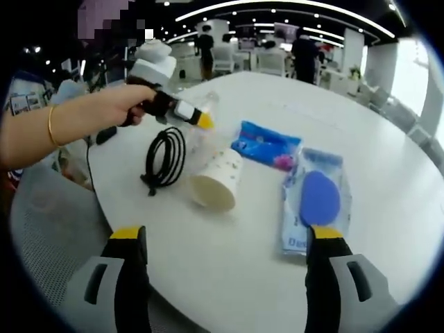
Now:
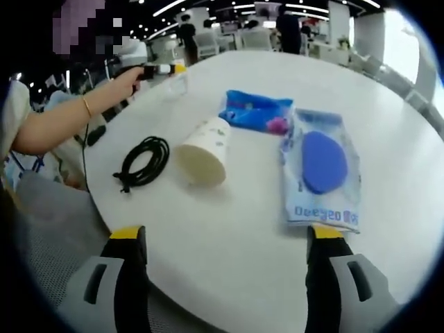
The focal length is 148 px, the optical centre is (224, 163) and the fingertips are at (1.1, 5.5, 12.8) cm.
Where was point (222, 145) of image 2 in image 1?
[235, 179]
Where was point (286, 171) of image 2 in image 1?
[286, 206]
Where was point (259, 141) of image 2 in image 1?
[265, 175]
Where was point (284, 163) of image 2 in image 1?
[285, 198]
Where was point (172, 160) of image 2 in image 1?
[188, 183]
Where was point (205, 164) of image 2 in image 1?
[218, 192]
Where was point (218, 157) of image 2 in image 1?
[231, 189]
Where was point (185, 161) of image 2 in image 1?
[200, 188]
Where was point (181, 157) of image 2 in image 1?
[197, 183]
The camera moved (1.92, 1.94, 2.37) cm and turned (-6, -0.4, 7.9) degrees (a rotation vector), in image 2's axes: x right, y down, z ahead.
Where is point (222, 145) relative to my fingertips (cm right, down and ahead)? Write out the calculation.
In image 1: (235, 179)
Lens distortion: small
Corrected for the turn = (235, 179) rotated by (6, 0.4, -7.9) degrees = (237, 162)
Parallax in y = 162 - 145 = 17 px
Pixels from centre = 162 - 163 = -1 px
Depth = (focal length * move down - pixels from centre * move ahead) / parallax = (148 * 1.94 - (-1) * 2.37) / 17 = (287.12 - (-2.37)) / 17 = 289.49 / 17 = 17.0 cm
Right of the camera = (x - centre x) * depth / focal length = (222 - 224) * 17.0 / 148 = -0.2 cm
Down from the camera = (y - centre y) * depth / focal length = (145 - 163) * 17.0 / 148 = -2.1 cm
Offset = (right, down, depth) - fingertips = (-0.2, -2.1, 17.0) - (1.1, 5.5, 12.8) = (-1.3, -7.6, 4.2) cm
Between the fingers? no
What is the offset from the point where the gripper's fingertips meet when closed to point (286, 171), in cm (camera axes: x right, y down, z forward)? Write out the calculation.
In image 1: (286, 206)
Lens distortion: too large to triangulate
Depth ≈ 17.7 cm
Right of the camera ≈ 7.9 cm
Down from the camera ≈ 0.9 cm
Offset = (right, down, depth) - fingertips = (7.9, 0.9, 17.7) - (1.1, 5.5, 12.8) = (6.8, -4.6, 4.9) cm
Between the fingers? no
